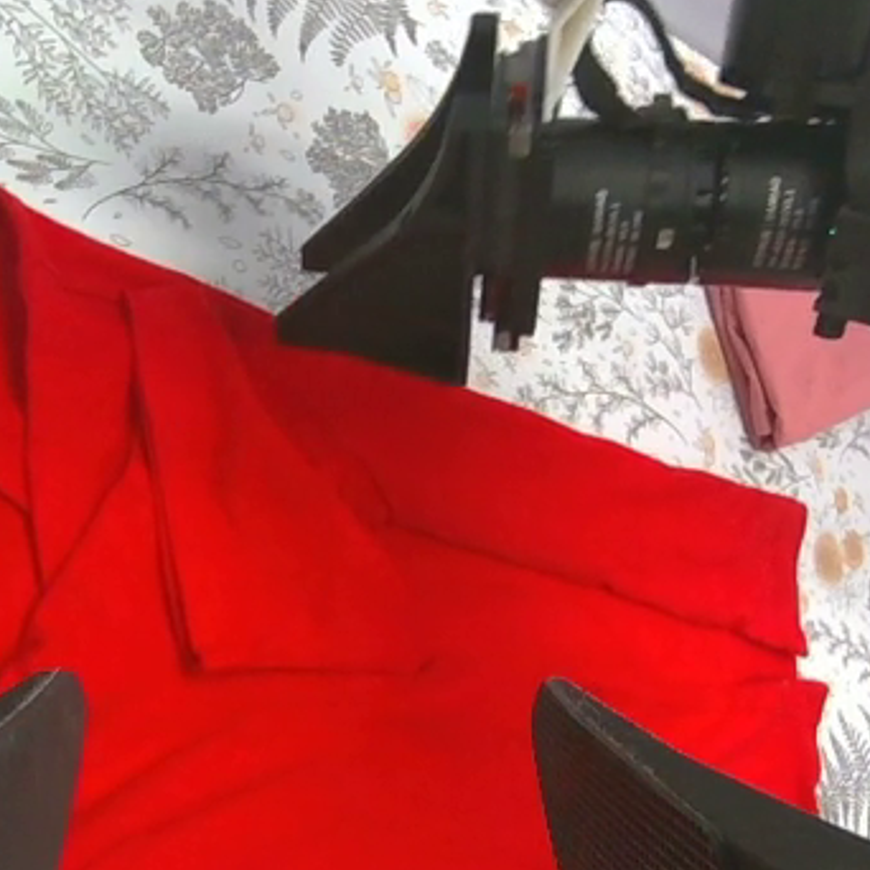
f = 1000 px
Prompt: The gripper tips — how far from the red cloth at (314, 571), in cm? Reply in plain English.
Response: roughly 30.1 cm

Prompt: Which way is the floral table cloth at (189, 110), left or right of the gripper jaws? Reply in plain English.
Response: That's left.

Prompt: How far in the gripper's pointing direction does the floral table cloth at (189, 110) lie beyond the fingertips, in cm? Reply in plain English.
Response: About 37.3 cm along the axis.

